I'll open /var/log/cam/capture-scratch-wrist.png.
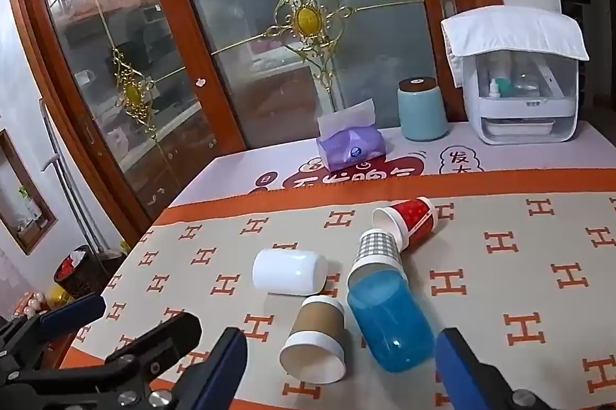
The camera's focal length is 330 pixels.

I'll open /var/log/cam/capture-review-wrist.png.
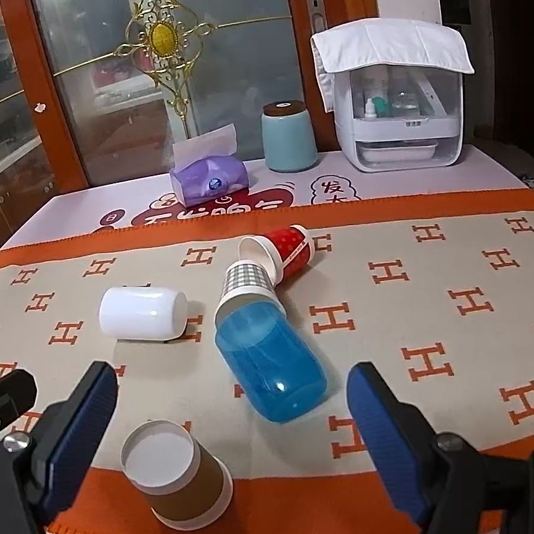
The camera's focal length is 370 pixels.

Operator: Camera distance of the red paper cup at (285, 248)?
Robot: 0.438 m
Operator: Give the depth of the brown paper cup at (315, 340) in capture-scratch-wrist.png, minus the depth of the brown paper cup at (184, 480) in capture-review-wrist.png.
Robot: 0.107 m
